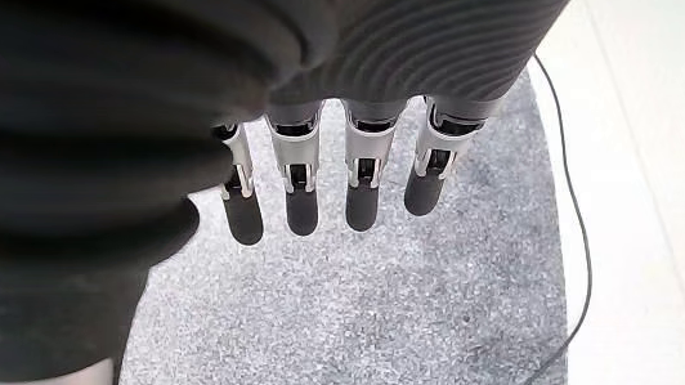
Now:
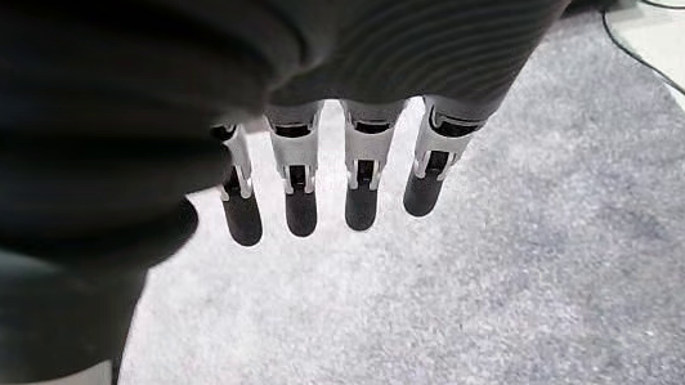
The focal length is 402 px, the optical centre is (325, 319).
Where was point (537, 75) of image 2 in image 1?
hidden
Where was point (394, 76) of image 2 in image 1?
on the gripper
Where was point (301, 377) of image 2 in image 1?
[174, 305]
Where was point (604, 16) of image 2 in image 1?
out of view
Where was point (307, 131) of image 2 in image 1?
on the gripper
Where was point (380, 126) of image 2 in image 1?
on the gripper
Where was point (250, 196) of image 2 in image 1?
on the gripper
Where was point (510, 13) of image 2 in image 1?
on the gripper
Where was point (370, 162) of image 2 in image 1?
on the gripper
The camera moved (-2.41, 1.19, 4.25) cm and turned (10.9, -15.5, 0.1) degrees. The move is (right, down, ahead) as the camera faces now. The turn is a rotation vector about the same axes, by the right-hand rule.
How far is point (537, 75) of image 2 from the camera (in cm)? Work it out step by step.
Same point in image 1: hidden, so can't triangulate
Depth by eye ≈ 83.5 cm
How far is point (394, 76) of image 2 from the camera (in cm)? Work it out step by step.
Same point in image 1: it moves with the camera, so can't triangulate
Depth by eye ≈ 7.8 cm
